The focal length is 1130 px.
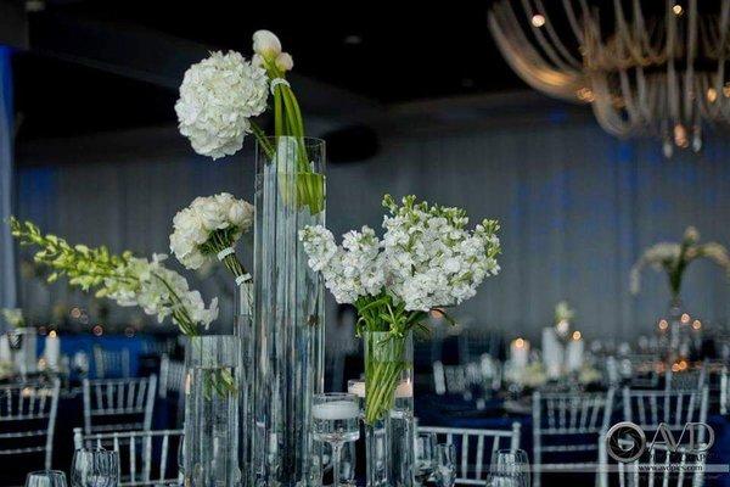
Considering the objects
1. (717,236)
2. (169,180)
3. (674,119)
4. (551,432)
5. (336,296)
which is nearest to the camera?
(336,296)

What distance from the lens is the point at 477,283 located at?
225 centimetres

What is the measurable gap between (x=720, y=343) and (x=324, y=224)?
21.5 feet

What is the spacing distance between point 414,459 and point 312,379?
269 millimetres

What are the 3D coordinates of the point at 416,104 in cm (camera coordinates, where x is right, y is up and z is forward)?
(57, 154, 1254)

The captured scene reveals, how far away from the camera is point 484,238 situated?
2240 millimetres

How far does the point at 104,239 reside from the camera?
560 inches

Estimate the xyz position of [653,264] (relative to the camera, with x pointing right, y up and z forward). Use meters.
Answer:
(2.88, -0.21, 11.27)

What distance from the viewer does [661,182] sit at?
11.5 metres

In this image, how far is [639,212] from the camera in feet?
38.1

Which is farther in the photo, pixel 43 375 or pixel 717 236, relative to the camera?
pixel 717 236

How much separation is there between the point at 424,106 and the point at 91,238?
4.67m

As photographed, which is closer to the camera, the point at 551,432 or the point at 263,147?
the point at 263,147

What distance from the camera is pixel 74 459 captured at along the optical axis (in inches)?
99.3

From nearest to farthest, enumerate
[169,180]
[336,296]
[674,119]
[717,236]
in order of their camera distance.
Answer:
[336,296] → [674,119] → [717,236] → [169,180]

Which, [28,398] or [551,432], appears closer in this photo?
[551,432]

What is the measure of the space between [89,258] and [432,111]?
10332 mm

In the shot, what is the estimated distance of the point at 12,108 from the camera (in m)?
9.55

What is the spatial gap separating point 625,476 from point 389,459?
1.23 meters

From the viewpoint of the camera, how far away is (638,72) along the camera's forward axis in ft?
21.0

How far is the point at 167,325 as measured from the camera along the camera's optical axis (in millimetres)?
12828

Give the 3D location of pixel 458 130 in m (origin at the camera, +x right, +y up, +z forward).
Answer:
(1.04, 1.26, 12.64)

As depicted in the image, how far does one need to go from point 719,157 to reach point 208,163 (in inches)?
228
